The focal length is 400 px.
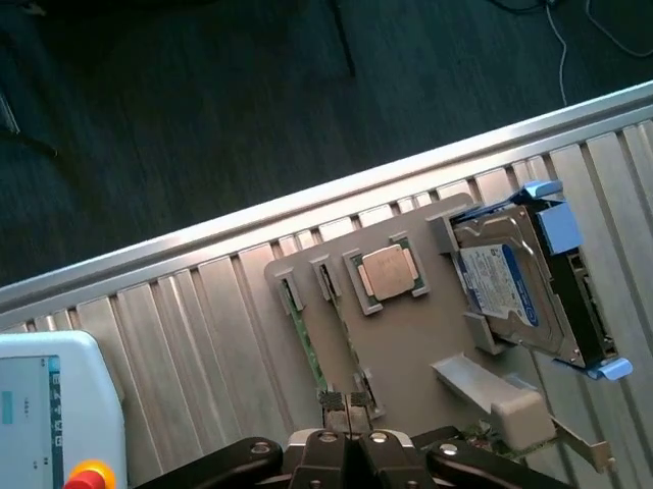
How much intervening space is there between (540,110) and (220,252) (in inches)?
51.03

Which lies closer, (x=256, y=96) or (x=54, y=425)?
(x=54, y=425)

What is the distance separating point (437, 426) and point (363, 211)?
0.212 meters

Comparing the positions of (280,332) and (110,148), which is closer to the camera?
(280,332)

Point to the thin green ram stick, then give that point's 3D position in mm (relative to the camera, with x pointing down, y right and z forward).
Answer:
(303, 330), at (72, -20, 358)

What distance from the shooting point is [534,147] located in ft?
1.295

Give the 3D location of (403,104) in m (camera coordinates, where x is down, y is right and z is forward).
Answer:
(-0.462, 0.248, 1.275)

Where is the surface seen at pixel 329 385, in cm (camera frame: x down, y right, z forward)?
(12.4, 0.3, 36.5)

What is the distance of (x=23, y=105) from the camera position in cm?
122.0

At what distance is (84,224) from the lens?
3.933 ft

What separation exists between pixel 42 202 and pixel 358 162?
96.8cm

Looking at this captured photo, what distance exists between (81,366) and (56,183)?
110.9 centimetres

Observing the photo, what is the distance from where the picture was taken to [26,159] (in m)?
1.208

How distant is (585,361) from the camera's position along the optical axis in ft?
0.751

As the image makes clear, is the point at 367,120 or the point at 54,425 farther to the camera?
the point at 367,120

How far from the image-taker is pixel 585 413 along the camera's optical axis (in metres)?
0.385

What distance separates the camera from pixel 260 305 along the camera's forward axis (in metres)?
0.377

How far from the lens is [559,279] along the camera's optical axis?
231 millimetres
